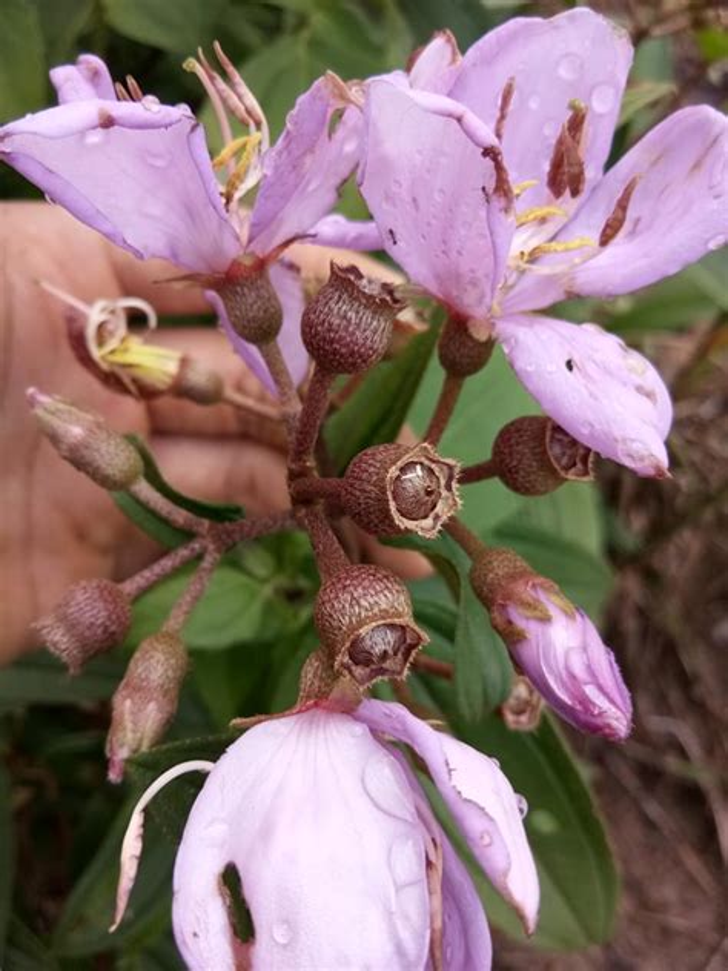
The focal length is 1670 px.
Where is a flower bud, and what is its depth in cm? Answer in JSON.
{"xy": [553, 644], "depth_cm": 19.4}
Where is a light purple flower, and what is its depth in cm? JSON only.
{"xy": [349, 848], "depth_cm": 17.5}
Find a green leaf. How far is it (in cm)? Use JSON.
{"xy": [547, 833], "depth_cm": 27.7}
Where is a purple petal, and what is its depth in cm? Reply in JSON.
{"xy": [435, 198], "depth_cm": 19.1}
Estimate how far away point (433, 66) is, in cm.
19.5
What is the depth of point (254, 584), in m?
0.27
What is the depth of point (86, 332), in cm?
24.2
